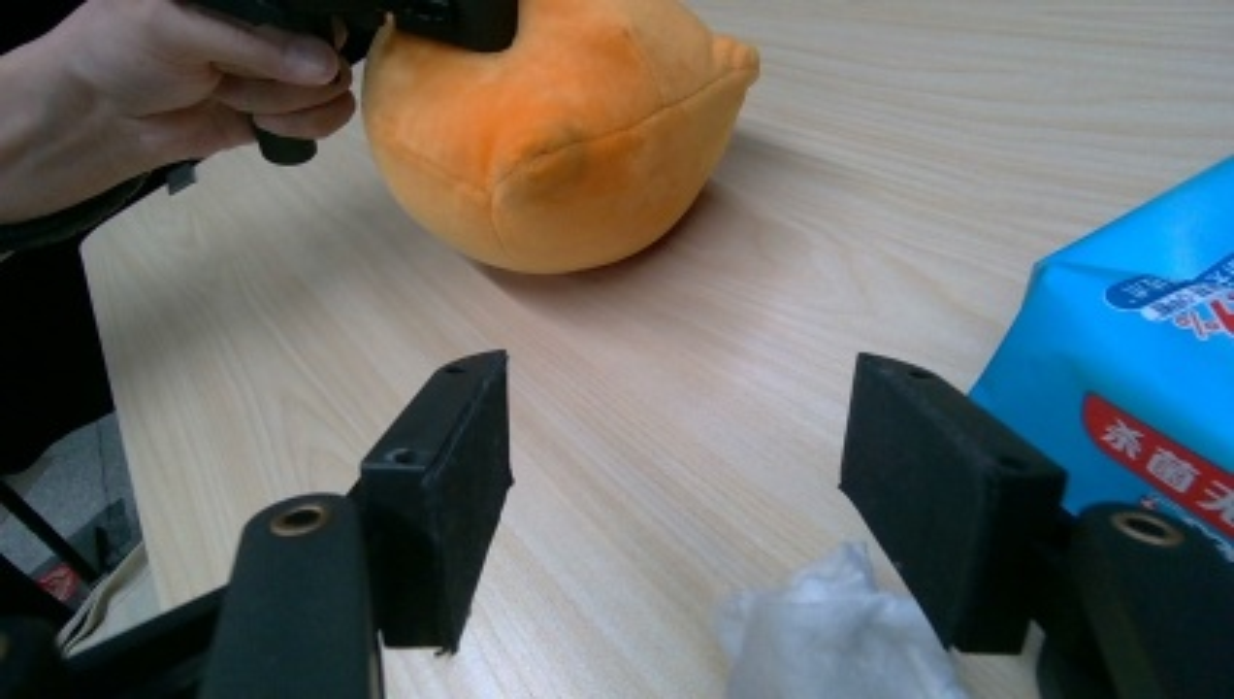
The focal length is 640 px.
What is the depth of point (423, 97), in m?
0.205
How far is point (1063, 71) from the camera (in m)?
0.251
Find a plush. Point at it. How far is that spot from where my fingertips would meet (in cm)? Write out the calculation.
Where the fingertips would meet: at (666, 386), depth ≈ 11.2 cm
Plush: at (551, 141), depth ≈ 18.7 cm
Ahead = object depth - fingertip depth = 18.7 - 11.2 = 7.5 cm
Right of the fingertips ≈ -2.8 cm
Down from the fingertips ≈ -6.8 cm
Total distance = √(ahead² + right² + down²) = √(7.5² + (-2.8)² + (-6.8)²) = 10.5 cm
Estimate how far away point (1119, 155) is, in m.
0.213
